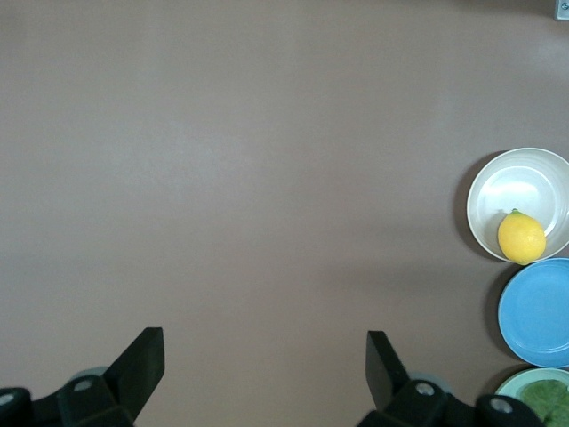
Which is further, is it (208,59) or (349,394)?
(349,394)

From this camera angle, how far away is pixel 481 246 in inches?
24.22

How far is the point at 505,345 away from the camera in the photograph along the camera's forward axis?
62.9cm

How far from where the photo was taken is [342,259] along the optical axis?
62.2 centimetres

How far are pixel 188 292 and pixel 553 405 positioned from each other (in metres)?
0.70

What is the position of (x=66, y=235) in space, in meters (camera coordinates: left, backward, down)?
(0.407, -0.629, 0.033)

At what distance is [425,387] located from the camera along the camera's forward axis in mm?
105

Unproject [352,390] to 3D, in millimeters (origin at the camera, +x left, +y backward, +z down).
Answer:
(-122, -640, 323)

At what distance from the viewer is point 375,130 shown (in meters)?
0.60

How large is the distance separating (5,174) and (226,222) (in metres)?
0.41

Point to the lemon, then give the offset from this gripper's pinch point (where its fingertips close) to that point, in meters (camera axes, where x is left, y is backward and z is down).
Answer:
[522, 237], offset (-0.392, -0.391, -0.029)

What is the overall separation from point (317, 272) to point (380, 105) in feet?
1.03

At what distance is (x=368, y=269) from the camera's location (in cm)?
62.3

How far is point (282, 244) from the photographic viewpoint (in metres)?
0.62

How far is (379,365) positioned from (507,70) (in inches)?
25.84

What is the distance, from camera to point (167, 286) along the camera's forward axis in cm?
63.3

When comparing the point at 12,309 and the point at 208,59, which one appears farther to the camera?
the point at 12,309

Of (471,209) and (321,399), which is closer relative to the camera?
(471,209)
